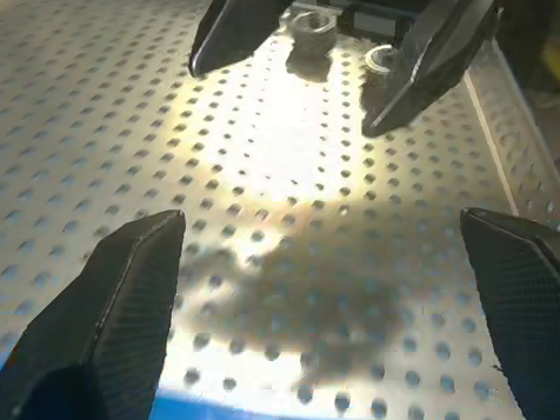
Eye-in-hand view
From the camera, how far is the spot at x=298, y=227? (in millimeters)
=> 246
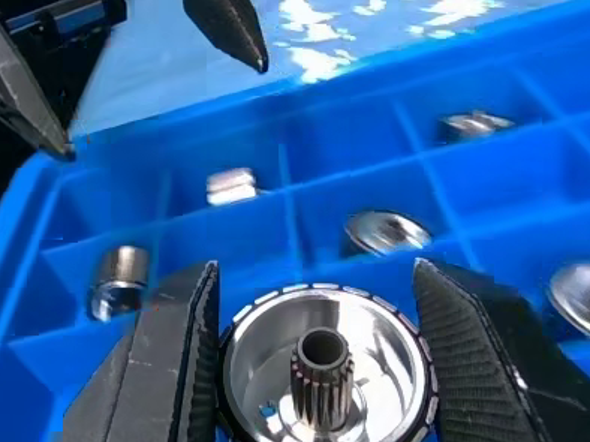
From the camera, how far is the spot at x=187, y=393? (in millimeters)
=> 69
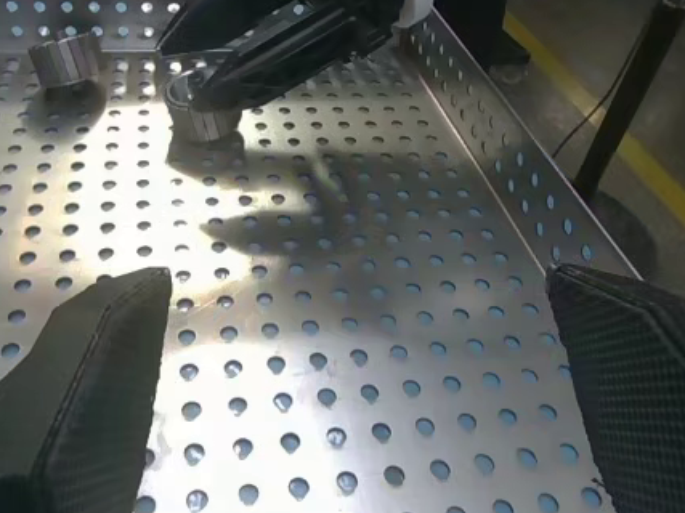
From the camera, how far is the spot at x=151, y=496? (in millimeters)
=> 181
